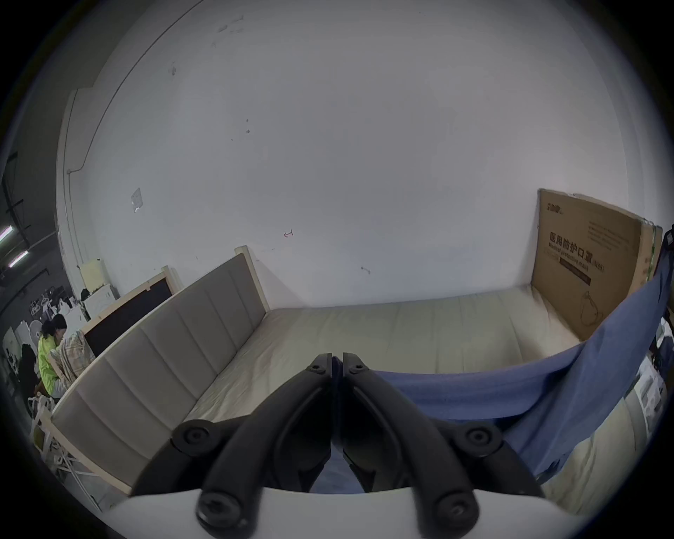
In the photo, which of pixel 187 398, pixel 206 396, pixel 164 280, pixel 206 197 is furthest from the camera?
pixel 164 280

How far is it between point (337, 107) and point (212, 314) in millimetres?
995

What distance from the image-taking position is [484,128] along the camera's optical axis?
0.545 meters

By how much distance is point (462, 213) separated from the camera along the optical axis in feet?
2.389

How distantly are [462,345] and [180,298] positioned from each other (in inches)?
39.73

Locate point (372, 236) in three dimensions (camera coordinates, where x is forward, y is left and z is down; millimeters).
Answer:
(854, -154, -148)

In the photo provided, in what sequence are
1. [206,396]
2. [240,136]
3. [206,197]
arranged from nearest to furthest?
[206,396] < [240,136] < [206,197]

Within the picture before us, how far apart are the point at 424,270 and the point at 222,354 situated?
0.966 meters

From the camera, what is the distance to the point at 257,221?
927 millimetres

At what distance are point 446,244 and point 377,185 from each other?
0.398 m

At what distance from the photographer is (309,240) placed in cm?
91.8

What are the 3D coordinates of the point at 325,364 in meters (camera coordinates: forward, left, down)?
(0.093, 0.006, 0.047)

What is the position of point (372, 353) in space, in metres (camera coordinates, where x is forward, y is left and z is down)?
(0.654, -0.123, 0.294)

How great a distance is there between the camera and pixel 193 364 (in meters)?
0.551

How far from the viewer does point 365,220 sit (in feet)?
2.728

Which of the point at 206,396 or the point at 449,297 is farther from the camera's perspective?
the point at 449,297

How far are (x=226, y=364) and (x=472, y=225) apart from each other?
122.6 cm

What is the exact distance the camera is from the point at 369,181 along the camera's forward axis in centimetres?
76.2

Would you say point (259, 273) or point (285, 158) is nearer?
point (285, 158)

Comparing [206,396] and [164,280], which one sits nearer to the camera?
[206,396]

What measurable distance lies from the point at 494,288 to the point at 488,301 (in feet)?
0.461

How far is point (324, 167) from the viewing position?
2.528ft

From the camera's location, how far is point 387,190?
76.2 centimetres
